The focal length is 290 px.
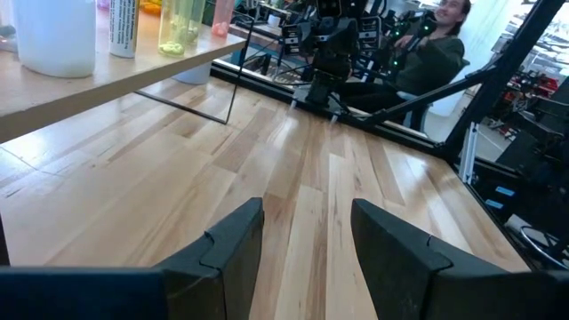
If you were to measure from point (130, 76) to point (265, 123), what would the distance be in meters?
0.403

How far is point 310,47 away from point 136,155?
1.369 ft

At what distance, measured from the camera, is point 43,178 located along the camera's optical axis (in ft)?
0.923

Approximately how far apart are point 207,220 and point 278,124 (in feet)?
1.094

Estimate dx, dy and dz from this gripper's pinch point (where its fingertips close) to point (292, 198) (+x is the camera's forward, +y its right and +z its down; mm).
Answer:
(279, -1, 30)

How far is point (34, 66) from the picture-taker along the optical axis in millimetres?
143

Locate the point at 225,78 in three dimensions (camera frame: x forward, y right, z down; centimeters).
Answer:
(74.6, -15.8, -21.7)

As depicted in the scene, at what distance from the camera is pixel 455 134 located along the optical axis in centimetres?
72.1

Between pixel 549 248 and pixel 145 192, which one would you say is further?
pixel 549 248

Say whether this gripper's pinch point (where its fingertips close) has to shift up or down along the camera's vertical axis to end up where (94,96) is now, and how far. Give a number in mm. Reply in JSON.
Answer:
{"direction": "up", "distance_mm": 55}

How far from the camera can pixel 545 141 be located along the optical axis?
2.380ft

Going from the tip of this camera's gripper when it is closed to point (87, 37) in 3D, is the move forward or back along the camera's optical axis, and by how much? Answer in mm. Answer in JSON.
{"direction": "forward", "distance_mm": 40}

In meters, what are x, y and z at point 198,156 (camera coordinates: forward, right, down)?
(0.404, -0.123, -0.008)

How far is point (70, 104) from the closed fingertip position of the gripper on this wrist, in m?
0.130

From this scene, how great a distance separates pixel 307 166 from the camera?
18.90 inches

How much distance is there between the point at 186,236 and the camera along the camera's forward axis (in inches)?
10.95

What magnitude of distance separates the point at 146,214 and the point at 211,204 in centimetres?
6.8

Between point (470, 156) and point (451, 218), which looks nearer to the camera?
point (451, 218)

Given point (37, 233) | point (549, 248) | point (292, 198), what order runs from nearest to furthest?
point (37, 233), point (292, 198), point (549, 248)

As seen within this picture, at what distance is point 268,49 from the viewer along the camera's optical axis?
1.716 m

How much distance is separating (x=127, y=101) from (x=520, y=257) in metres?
0.677

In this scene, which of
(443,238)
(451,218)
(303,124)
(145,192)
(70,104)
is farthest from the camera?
(303,124)

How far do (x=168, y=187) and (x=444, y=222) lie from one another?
1.387 ft

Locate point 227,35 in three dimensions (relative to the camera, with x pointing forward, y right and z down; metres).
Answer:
(0.417, -0.086, -0.185)

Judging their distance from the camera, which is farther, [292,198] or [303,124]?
[303,124]

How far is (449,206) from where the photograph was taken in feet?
1.708

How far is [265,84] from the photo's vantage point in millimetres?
755
